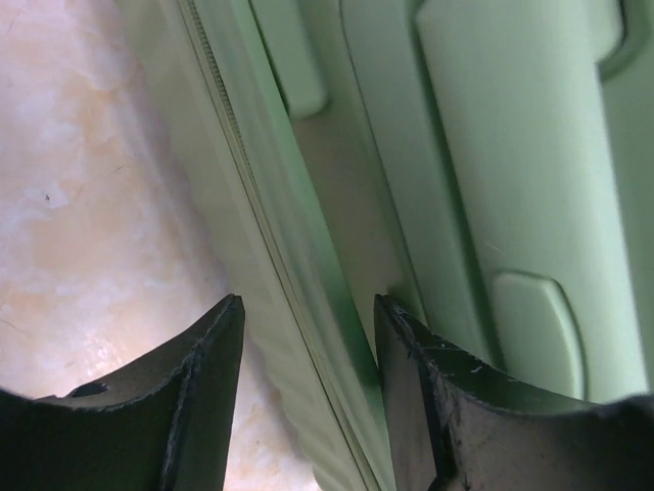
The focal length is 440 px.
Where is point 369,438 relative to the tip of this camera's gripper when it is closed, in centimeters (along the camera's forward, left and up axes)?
(0.8, -2.1, -4.9)

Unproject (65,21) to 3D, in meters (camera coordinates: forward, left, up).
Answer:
(0.238, 0.146, 0.125)

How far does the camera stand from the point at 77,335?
0.25 meters

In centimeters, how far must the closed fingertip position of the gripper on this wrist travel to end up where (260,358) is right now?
18.0

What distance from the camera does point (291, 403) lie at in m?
0.27

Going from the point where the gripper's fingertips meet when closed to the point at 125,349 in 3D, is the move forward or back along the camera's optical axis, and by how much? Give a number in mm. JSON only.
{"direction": "forward", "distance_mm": 111}

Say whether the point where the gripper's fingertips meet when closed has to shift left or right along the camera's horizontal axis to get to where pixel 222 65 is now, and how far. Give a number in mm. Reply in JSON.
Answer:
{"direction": "left", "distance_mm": 27}

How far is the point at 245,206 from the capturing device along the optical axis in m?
0.18

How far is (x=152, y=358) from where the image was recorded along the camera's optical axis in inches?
3.47

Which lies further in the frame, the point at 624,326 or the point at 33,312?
the point at 33,312

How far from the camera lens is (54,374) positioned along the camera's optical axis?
0.24 metres

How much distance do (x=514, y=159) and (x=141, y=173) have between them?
23.2 centimetres

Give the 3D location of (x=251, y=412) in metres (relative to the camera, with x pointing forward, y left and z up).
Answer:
(0.310, 0.054, -0.119)

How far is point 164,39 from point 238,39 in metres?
0.09

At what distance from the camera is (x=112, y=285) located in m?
0.26

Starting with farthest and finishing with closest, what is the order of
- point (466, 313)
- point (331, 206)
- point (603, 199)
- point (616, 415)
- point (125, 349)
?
point (125, 349)
point (331, 206)
point (466, 313)
point (603, 199)
point (616, 415)

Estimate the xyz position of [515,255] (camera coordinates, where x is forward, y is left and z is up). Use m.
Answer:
(0.096, -0.040, -0.002)

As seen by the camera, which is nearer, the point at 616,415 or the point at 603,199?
the point at 616,415

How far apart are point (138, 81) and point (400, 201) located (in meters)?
0.21

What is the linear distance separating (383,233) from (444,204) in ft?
0.09

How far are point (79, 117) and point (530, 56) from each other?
24.4 cm

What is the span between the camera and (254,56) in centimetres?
12.2

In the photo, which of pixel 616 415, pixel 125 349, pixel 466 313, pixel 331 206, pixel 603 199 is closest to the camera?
pixel 616 415

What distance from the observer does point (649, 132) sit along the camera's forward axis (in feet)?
0.34

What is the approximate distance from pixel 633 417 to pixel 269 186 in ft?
0.40

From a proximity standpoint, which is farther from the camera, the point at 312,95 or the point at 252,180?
the point at 252,180

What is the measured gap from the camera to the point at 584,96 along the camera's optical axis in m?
0.08
